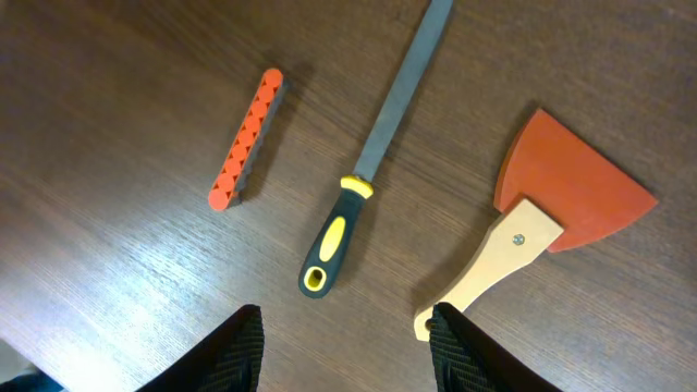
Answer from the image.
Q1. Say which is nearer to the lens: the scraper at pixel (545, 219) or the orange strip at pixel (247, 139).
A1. scraper

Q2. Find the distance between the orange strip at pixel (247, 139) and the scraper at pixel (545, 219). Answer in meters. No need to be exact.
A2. 0.22

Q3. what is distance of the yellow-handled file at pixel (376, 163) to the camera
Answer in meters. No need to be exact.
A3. 0.27

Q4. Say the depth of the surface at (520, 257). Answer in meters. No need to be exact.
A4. 0.24

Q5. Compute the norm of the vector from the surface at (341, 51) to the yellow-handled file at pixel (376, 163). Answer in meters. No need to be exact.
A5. 0.09

